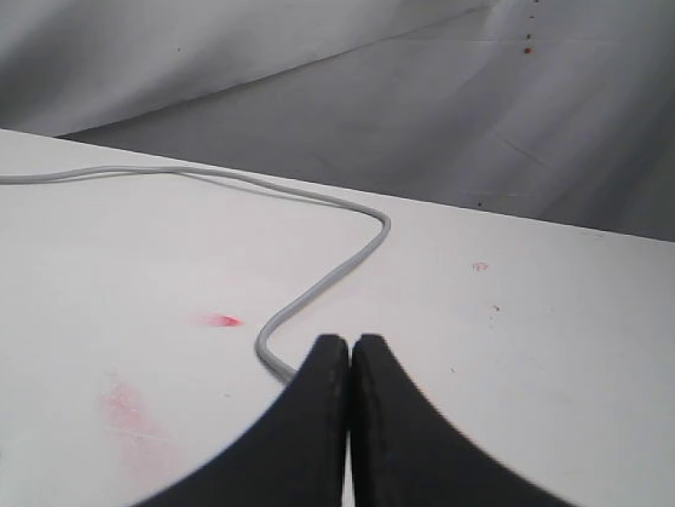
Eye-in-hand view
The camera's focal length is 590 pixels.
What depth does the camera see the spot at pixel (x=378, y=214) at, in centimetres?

61.0

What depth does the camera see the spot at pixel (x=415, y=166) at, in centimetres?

91.0

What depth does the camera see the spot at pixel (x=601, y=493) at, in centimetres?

33.9

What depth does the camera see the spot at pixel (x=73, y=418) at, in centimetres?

34.6

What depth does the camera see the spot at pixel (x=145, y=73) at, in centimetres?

90.4

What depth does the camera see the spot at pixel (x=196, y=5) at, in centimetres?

84.4

